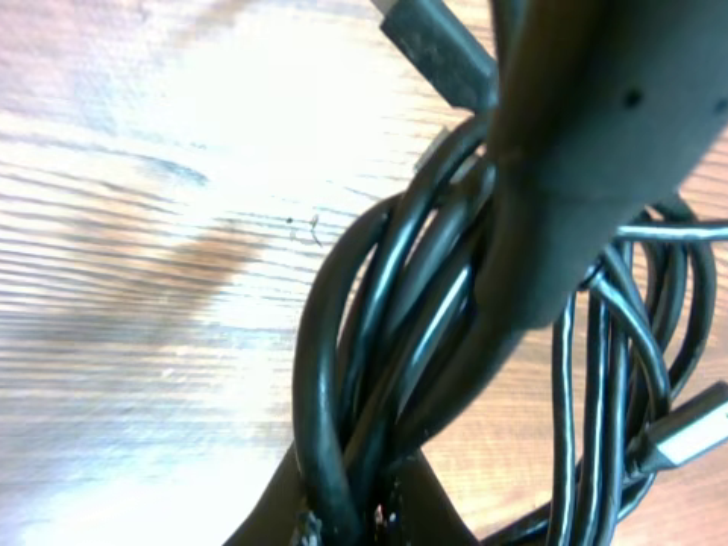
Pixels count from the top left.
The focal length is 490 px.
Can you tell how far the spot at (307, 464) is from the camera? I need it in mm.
I'd say 68 mm.
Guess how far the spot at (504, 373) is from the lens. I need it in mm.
The camera is 276 mm from the spot at (504, 373).
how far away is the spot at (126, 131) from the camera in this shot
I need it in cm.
19.6 cm or so.
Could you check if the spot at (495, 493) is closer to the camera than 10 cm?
Nope
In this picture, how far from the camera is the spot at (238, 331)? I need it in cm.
That's 21.7 cm.
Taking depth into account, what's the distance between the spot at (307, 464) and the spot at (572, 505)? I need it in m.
roughly 0.091 m
